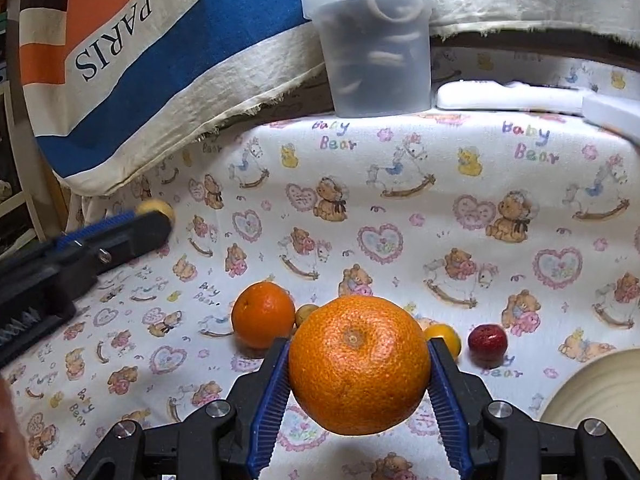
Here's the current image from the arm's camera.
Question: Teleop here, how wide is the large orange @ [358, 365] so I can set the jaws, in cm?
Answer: about 4.6 cm

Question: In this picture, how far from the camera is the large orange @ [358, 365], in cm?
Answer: about 9.4 cm

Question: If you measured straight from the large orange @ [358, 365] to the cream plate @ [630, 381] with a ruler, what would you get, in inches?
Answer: about 7.4 in

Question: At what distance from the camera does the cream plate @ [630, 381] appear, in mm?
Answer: about 149 mm

